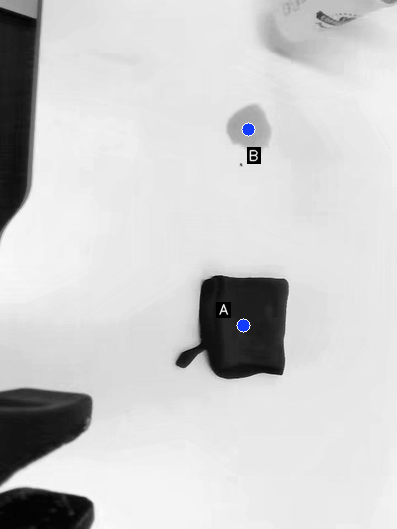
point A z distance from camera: 56.8 cm
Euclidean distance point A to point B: 23.7 cm
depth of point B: 61.3 cm
